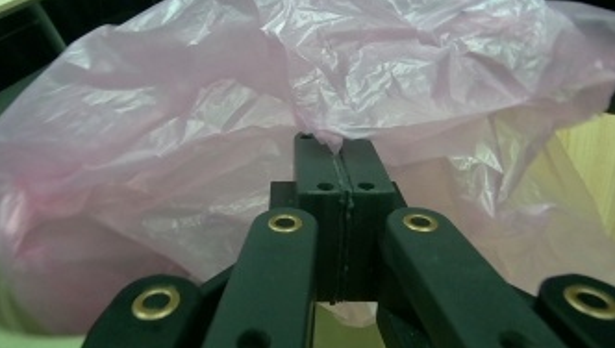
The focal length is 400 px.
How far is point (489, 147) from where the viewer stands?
0.128 metres

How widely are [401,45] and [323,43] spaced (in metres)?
0.027

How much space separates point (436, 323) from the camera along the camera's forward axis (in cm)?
5.9

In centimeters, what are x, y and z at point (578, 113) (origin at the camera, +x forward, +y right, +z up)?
(13.0, 8.7, 1.9)

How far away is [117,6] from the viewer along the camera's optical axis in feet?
6.549

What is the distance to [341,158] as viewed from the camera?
0.334 feet

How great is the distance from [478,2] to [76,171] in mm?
156

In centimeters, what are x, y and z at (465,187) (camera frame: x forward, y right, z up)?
(12.7, 5.0, -0.4)

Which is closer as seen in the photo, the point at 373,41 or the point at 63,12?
the point at 373,41

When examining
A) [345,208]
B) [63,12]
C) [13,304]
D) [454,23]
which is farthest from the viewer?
[63,12]

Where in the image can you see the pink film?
(321, 73)

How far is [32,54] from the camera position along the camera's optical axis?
67.90 inches

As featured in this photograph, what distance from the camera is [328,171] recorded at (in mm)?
95

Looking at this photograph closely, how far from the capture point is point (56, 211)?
5.75 inches

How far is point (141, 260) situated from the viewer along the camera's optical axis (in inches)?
6.24

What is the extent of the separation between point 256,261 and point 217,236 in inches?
3.02

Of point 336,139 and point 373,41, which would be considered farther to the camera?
point 373,41

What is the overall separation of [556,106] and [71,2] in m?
2.291
